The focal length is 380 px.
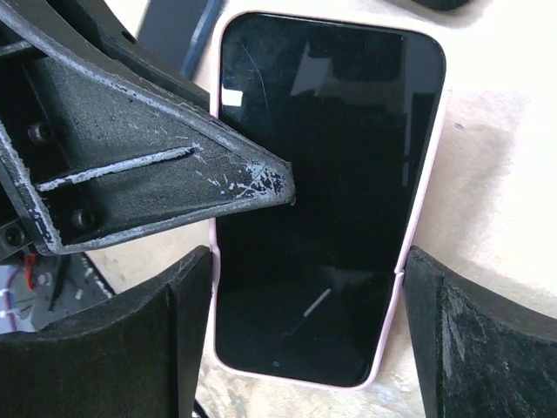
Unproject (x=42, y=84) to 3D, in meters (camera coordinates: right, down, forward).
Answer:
(-0.072, -0.038, 0.122)

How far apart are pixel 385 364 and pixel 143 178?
12.9 cm

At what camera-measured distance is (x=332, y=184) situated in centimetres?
13.0

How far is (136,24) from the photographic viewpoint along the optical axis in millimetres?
318

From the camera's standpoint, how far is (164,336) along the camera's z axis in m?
0.10

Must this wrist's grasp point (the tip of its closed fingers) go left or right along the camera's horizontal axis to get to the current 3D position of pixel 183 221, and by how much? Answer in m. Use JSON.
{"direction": "left", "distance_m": 0.044}

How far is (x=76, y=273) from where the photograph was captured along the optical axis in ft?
1.25

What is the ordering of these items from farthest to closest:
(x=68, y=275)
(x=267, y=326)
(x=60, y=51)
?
(x=68, y=275) > (x=267, y=326) > (x=60, y=51)

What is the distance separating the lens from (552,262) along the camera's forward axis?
4.90 inches

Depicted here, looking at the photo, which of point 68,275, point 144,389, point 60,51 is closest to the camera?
point 144,389

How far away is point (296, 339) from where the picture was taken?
156 mm

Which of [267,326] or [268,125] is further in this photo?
[267,326]

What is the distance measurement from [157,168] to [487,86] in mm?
126

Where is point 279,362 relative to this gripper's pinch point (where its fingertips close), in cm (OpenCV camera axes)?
(-1.2, 4.9, 1.3)

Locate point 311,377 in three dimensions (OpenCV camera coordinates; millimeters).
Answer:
(14, 73, 162)

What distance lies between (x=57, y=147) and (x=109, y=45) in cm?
4.0

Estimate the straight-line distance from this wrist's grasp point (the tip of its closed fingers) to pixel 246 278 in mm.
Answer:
26

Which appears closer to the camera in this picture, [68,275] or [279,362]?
[279,362]

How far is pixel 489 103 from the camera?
5.50 inches

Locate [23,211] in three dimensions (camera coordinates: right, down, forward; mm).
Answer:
(-78, 1, 124)

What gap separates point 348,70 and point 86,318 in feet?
0.32

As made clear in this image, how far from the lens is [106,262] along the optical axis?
1.141ft

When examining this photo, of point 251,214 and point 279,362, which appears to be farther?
point 279,362

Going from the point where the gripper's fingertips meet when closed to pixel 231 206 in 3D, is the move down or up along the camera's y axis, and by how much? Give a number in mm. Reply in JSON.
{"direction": "up", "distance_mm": 18}

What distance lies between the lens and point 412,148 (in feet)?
0.39

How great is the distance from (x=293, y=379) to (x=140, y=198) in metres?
0.10

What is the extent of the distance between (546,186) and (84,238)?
161 millimetres
